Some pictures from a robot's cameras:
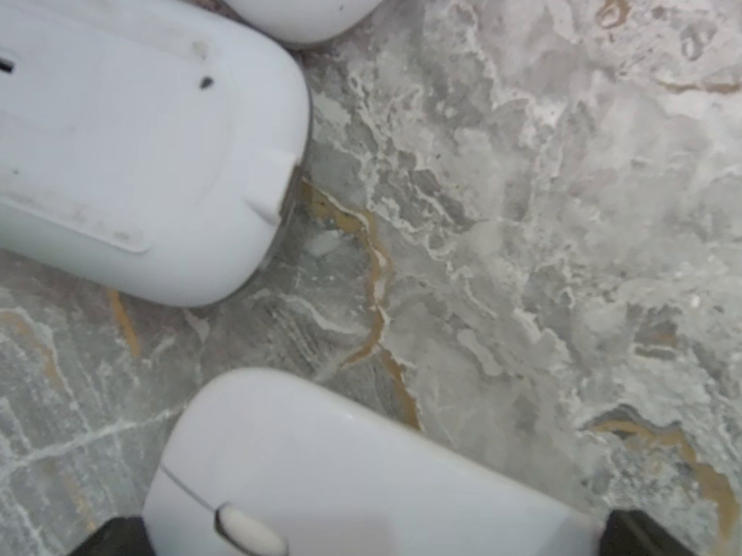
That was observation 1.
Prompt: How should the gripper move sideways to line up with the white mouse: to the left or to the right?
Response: left

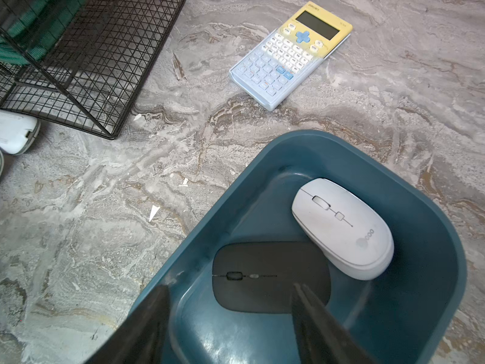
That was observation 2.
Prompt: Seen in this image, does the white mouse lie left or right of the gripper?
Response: right

